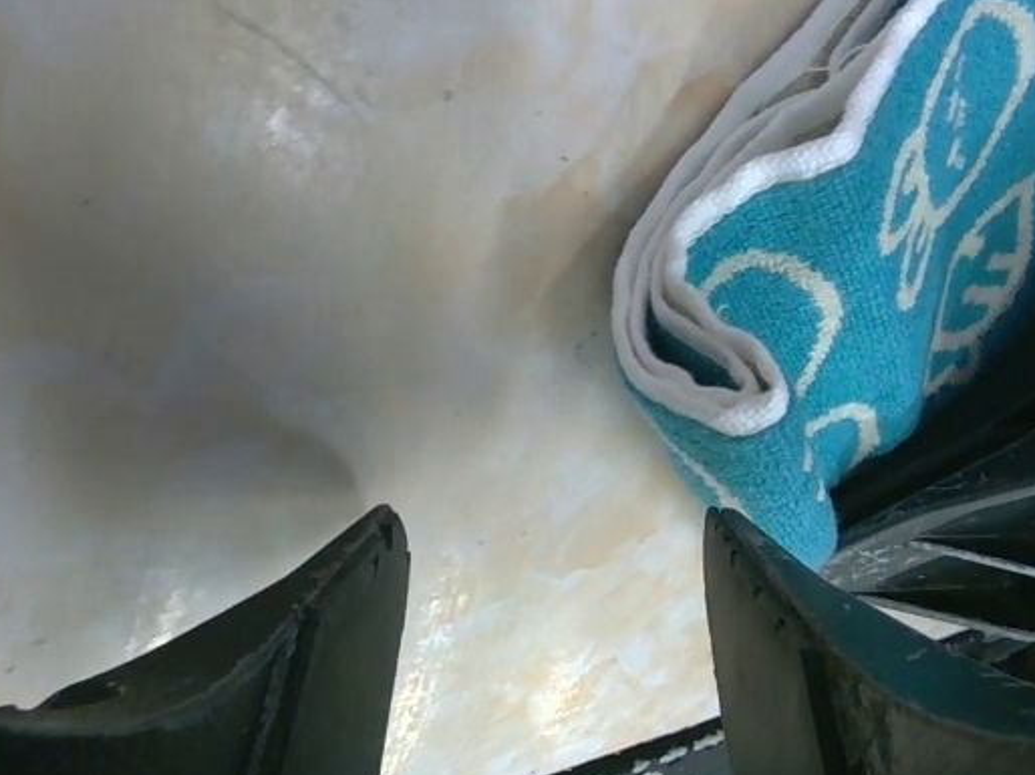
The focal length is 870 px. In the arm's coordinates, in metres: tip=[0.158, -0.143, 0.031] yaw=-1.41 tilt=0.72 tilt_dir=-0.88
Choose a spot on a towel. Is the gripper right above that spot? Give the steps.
Towel: pixel (969, 115)
Going straight down, the gripper lands at: (470, 460)
Error right in the image ≈ 0.121 m
Error up in the image ≈ 0.053 m
Image right, in the arm's axes = (cos(yaw), sin(yaw)) = (cos(-1.41), sin(-1.41)) = (0.160, -0.987)
Image up, in the arm's axes = (-sin(yaw), cos(yaw)) = (0.987, 0.160)
Move = error right × image right + error up × image up = 0.121 × (0.160, -0.987) + 0.053 × (0.987, 0.160) = (0.072, -0.111) m
New position = tip + move = (0.158, -0.143) + (0.072, -0.111) = (0.230, -0.254) m
Length of the move = √(0.072² + (-0.111)²) = 0.132 m
Lined up (within 0.02 m)? 0.132 ≥ 0.02, so no
